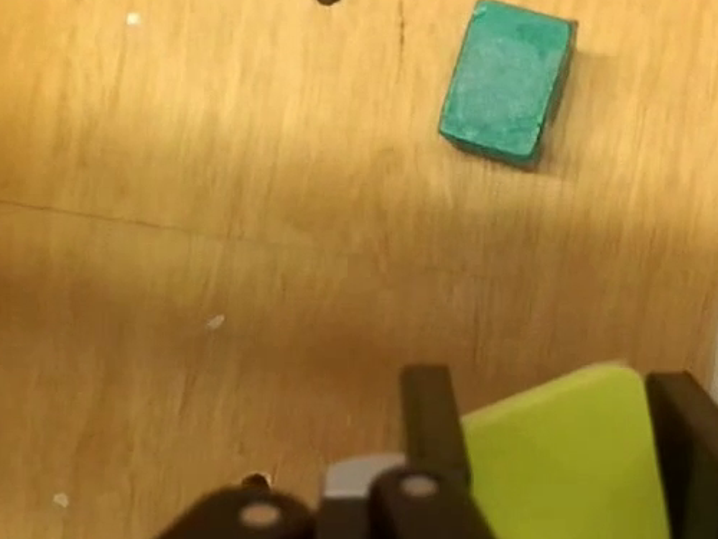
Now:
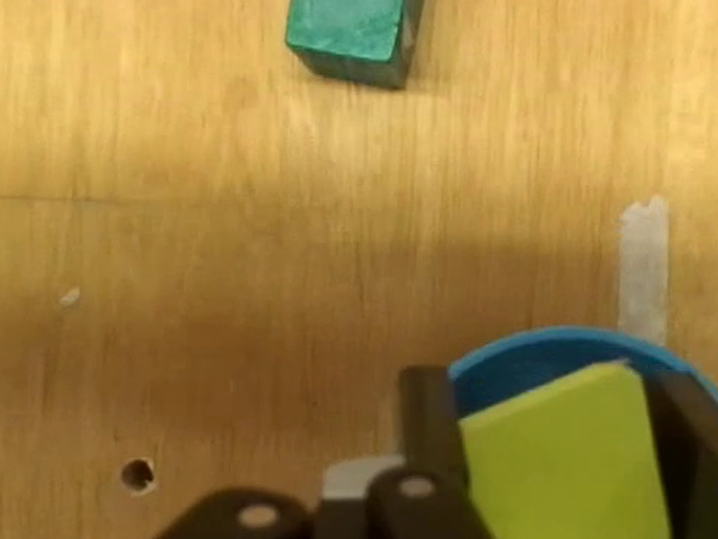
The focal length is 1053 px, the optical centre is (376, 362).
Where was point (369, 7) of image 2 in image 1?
[516, 108]
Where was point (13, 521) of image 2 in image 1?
[142, 513]
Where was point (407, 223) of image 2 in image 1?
[524, 292]
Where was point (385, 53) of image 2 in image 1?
[526, 150]
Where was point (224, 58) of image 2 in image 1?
[376, 126]
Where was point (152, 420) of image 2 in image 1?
[275, 439]
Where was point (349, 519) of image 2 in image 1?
on the gripper
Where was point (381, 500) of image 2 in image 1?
on the gripper
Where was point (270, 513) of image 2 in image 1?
on the gripper
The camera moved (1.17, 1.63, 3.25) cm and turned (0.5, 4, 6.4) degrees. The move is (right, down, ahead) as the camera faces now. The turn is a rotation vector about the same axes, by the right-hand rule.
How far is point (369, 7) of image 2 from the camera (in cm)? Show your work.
Match in image 1: (516, 108)
Lens distortion: small
Corrected for the turn = (516, 108) rotated by (-0.5, -4, -6.4) degrees = (413, 109)
Disparity in y = 109 - 7 = 102 px
Pixels from centre = 109 - 362 = -253 px
Depth = (focal length · move down - pixels from centre · move ahead) / disparity = (1053 · 1.63 - (-253) · 3.25) / 102 = (1716.39 - (-822.25)) / 102 = 2538.64 / 102 = 24.9 cm
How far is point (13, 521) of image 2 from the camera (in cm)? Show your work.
Match in image 1: (142, 513)
Lens distortion: small
Corrected for the turn = (142, 513) rotated by (-0.5, -4, -6.4) degrees = (83, 555)
Disparity in x = 83 - 13 = 70 px
Pixels from centre = 83 - 376 = -293 px
Depth = (focal length · move right - pixels from centre · move ahead) / disparity = (1053 · 1.17 - (-293) · 3.25) / 70 = (1232.01 - (-952.25)) / 70 = 2184.26 / 70 = 31.2 cm
